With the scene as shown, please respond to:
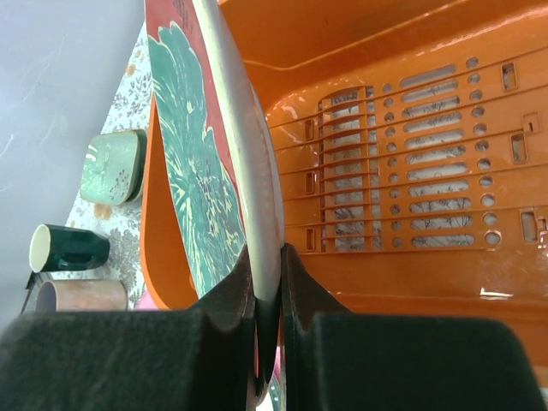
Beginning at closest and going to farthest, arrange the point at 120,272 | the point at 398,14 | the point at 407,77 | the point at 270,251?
the point at 270,251, the point at 398,14, the point at 407,77, the point at 120,272

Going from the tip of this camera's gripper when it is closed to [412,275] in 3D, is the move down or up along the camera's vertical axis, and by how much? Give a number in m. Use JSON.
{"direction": "down", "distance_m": 0.041}

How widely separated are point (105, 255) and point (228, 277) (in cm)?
62.7

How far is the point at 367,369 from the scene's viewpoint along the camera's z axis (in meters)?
0.03

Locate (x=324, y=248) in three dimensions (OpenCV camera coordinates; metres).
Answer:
(0.053, 0.042, 0.358)

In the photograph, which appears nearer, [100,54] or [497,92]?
[497,92]

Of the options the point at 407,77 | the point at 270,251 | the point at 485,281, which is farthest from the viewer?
the point at 407,77

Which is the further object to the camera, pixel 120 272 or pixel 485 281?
pixel 120 272

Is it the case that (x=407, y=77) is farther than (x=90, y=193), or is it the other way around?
(x=90, y=193)

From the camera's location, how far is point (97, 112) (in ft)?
2.51

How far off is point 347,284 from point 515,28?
0.27 metres

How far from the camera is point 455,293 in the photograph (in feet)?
0.92

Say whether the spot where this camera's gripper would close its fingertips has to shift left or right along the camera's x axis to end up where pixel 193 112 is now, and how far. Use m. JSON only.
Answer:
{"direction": "left", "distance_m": 0.044}

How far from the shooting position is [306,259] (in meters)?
0.37

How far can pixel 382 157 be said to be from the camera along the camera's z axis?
337 millimetres

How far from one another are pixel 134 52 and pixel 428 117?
0.65 metres

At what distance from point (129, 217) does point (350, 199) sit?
44.8cm

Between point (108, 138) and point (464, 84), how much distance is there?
608 millimetres

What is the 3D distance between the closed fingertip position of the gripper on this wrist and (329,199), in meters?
0.22

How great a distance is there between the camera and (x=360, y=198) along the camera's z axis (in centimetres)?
34.3

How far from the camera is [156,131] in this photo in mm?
323

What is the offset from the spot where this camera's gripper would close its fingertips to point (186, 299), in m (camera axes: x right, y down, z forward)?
(-0.074, 0.058, 0.139)

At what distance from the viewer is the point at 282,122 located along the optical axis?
41.2 centimetres

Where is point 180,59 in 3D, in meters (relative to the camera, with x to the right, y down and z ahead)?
(-0.050, -0.079, 0.177)

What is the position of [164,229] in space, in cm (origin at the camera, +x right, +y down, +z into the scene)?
(-10.4, 1.9, 31.9)

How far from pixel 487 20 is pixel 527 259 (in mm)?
204

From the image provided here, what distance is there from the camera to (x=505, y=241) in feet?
0.87
